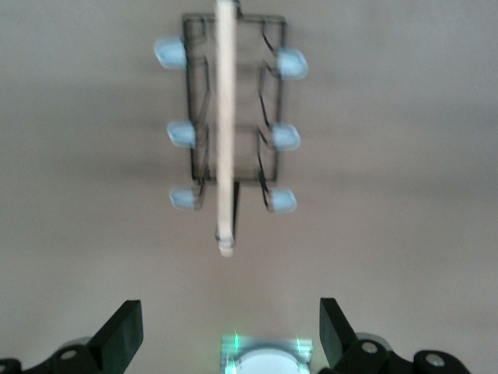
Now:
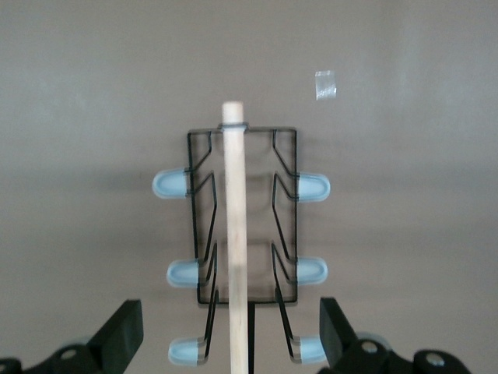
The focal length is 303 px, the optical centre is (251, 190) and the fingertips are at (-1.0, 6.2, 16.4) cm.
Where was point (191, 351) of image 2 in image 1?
[189, 199]
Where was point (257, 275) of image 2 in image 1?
[243, 158]
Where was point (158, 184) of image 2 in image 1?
[158, 49]
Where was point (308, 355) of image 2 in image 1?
[280, 206]
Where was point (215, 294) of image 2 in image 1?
[206, 172]
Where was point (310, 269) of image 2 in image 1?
[287, 137]
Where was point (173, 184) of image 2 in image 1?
[172, 53]
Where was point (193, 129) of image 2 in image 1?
[187, 13]
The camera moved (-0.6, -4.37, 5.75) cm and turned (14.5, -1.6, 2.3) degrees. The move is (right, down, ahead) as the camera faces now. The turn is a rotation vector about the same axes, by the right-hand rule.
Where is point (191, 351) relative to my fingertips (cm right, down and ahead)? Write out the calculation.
Same point in image 1: (189, 199)
Lens distortion: small
Without the rotation = (189, 199) rotated by (-14.5, 1.6, -2.3) degrees = (197, 280)
Parallax in y = 280 − 351 = -71 px
Pixels from centre = 280 − 190 = 90 px
Depth = (focal length × move down − pixels from centre × move ahead) ÷ parallax = (303 × (-4.37) − 90 × 5.75) ÷ (-71) = (-1324.11 − 517.5) ÷ (-71) = -1841.61 ÷ (-71) = 25.9 cm
Right of the camera ≈ -5.2 cm
Down from the camera ≈ 13.9 cm
Offset = (right, down, depth) − fingertips = (-5.2, 13.9, 25.9) − (-1.0, 6.2, 16.4) = (-4.2, 7.7, 9.5) cm
Would closing now pinch that exact spot? no
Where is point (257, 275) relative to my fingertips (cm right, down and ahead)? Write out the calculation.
Same point in image 1: (243, 158)
Lens distortion: small
Without the rotation = (243, 158) rotated by (-14.5, 1.6, -2.3) degrees = (252, 235)
Parallax in y = 235 − 275 = -40 px
Pixels from centre = 235 − 190 = 45 px
Depth = (focal length × move down − pixels from centre × move ahead) ÷ parallax = (303 × (-4.37) − 45 × 5.75) ÷ (-40) = (-1324.11 − 258.75) ÷ (-40) = -1582.86 ÷ (-40) = 39.6 cm
Right of the camera = (x − centre x) × depth ÷ focal length = (257 − 251) × 39.6 ÷ 303 = 0.8 cm
Down from the camera = (y − centre y) × depth ÷ focal length = (275 − 190) × 39.6 ÷ 303 = 11.1 cm
Offset = (right, down, depth) − fingertips = (0.8, 11.1, 39.6) − (-1.0, 6.2, 16.4) = (1.8, 4.9, 23.2) cm
Would closing now pinch that exact spot? no
